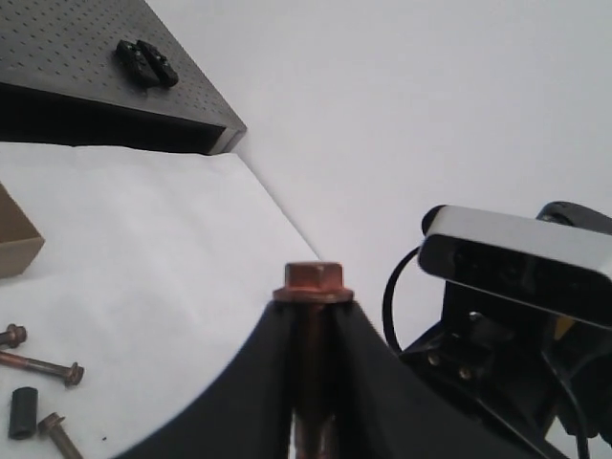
Q: How far away does the spot at pixel (144, 318) sit from the point where this was shot?
A) 20.7 inches
B) 10.7 inches
C) 2.9 inches
D) 5.6 inches
A: A
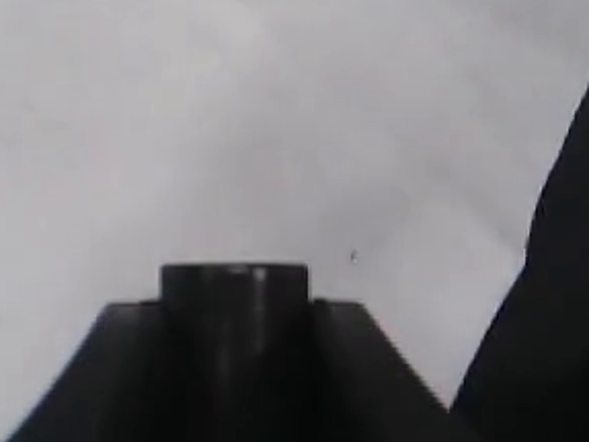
Q: How far away does the spot at pixel (366, 186) sit from the point where this was shot?
A) 27.9 inches
B) 12.9 inches
C) 18.9 inches
D) 8.7 inches
A: C
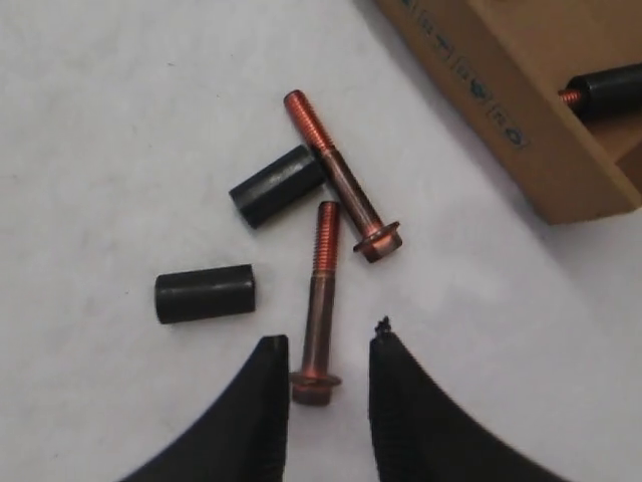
Q: How far away does the cardboard box at (482, 100) sit from the point where this was shot?
A) 7.3 inches
B) 11.0 inches
A: A
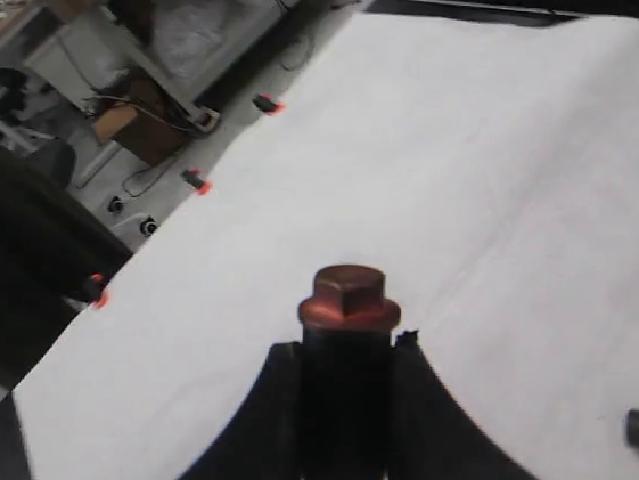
Q: How far away does the sleeved bolt at (347, 300) sit from the point where this was shot?
A) 7.6 inches
B) 27.5 inches
C) 4.0 inches
D) 14.5 inches
A: C
